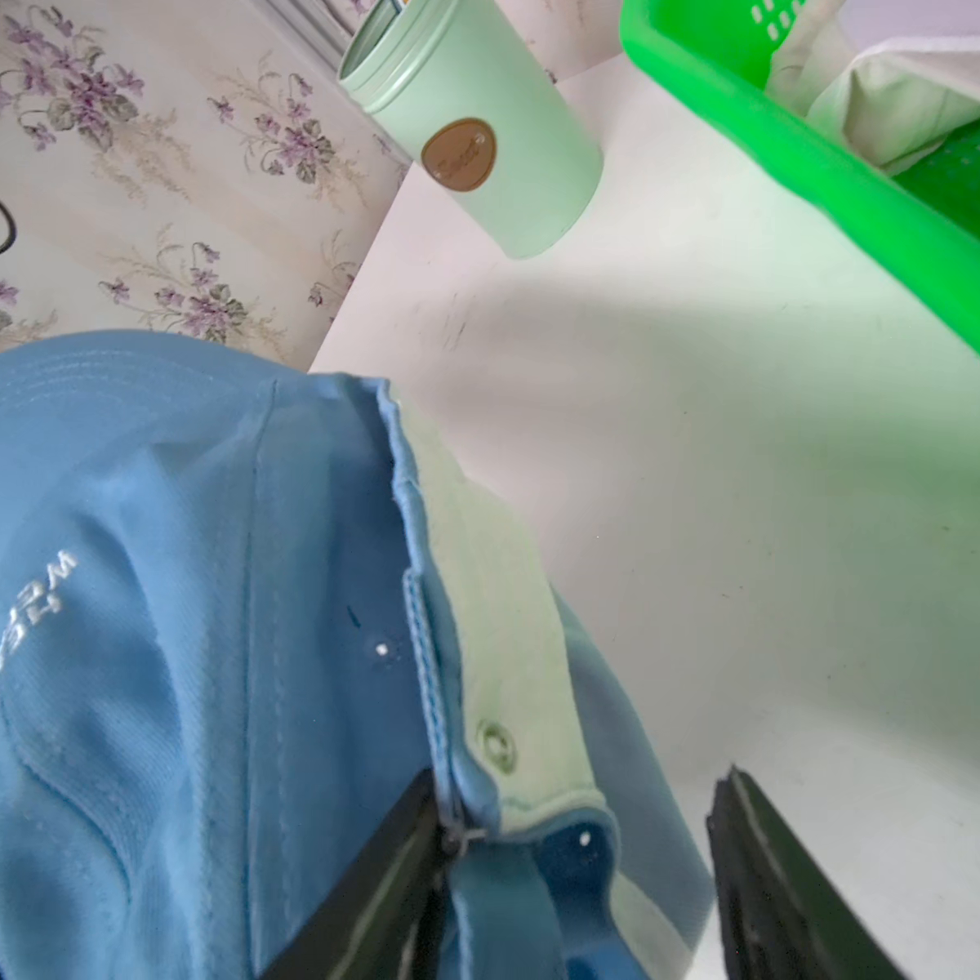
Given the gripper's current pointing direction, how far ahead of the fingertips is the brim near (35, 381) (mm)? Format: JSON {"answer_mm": 112}
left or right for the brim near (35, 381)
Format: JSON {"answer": "left"}
